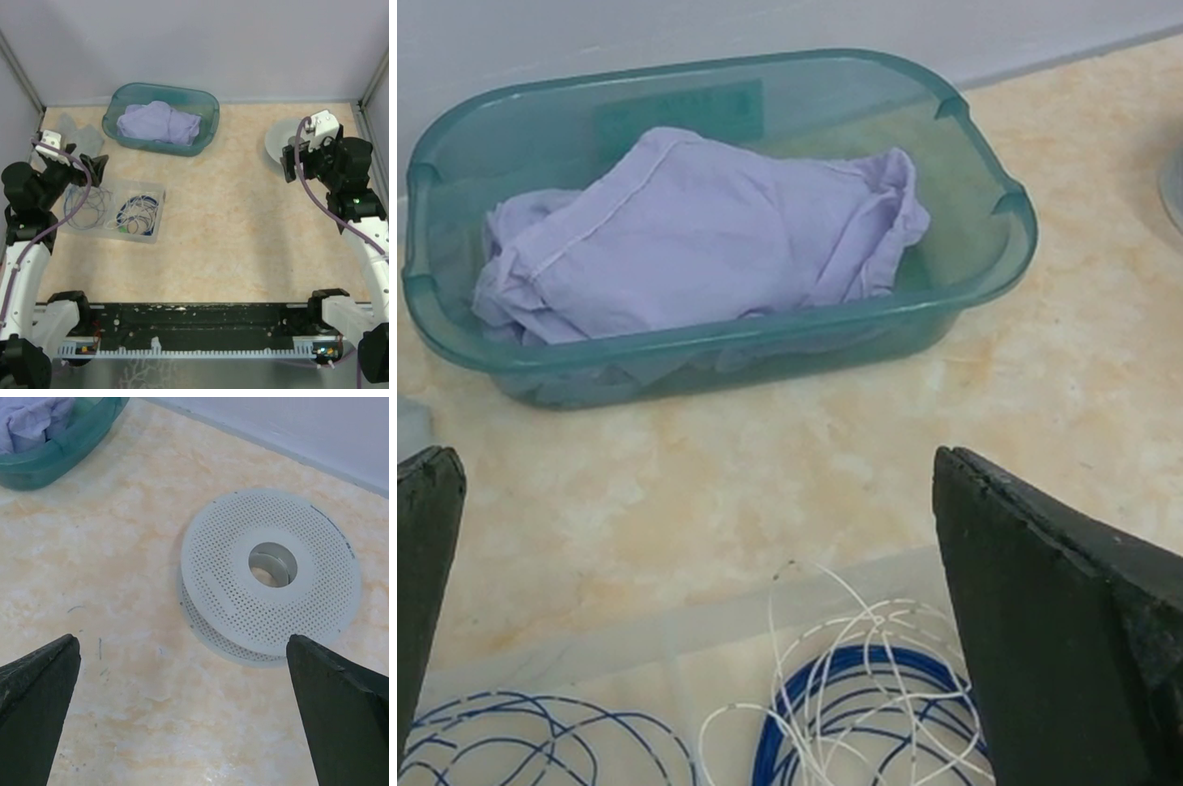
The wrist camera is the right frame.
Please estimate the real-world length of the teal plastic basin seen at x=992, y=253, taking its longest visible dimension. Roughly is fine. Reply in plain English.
Maybe 364 mm.
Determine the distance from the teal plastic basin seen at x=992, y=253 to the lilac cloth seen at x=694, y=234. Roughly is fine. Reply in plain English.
My estimate is 177 mm.
